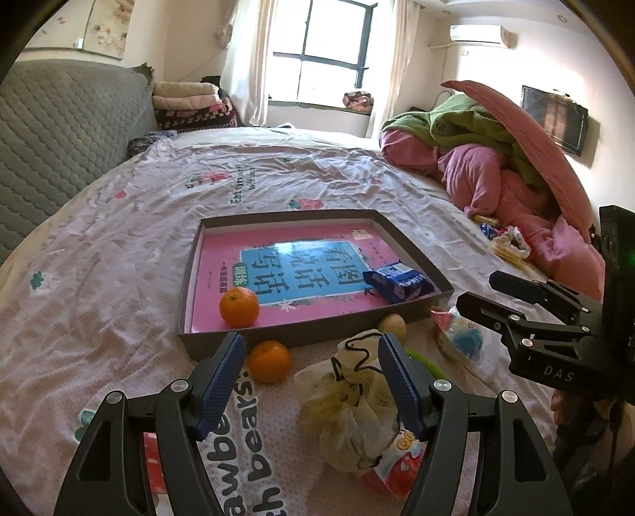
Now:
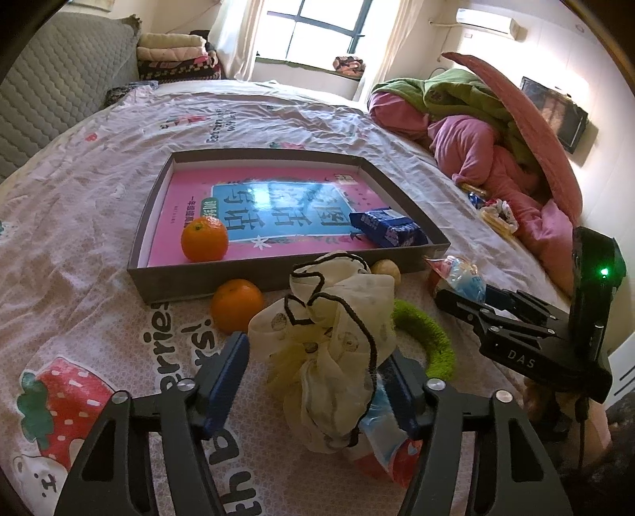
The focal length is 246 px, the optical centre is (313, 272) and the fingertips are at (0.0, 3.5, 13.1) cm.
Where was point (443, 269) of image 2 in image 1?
[444, 322]
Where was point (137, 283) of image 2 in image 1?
[185, 344]
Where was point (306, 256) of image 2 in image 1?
[327, 318]
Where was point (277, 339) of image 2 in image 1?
[311, 386]
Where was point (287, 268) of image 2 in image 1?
[309, 329]
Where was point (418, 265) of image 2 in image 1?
[425, 313]
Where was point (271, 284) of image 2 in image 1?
[296, 342]
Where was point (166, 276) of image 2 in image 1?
[211, 340]
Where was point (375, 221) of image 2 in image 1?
[384, 278]
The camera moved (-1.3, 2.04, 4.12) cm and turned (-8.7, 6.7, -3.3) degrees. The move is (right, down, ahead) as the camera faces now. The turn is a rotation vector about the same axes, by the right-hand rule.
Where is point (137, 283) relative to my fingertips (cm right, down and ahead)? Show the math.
Match in image 1: (185, 344)
Lens distortion: too large to triangulate
Depth by eye ≈ 14.2 cm
Right of the camera ≈ -12.6 cm
Down from the camera ≈ 0.8 cm
From the fingertips = (right, down, depth) - fingertips = (-12.6, 0.8, 14.2) - (0.0, 3.5, 13.1) = (-12.6, -2.7, 1.1) cm
Between the fingers? no
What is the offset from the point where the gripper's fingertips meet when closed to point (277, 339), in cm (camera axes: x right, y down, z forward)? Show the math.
Match in image 1: (311, 386)
Lens distortion: too large to triangulate
Depth by eye ≈ 11.6 cm
Right of the camera ≈ -1.8 cm
Down from the camera ≈ 3.3 cm
From the fingertips = (right, down, depth) - fingertips = (-1.8, 3.3, 11.6) - (0.0, 3.5, 13.1) = (-1.8, -0.2, -1.5) cm
Between the fingers? yes
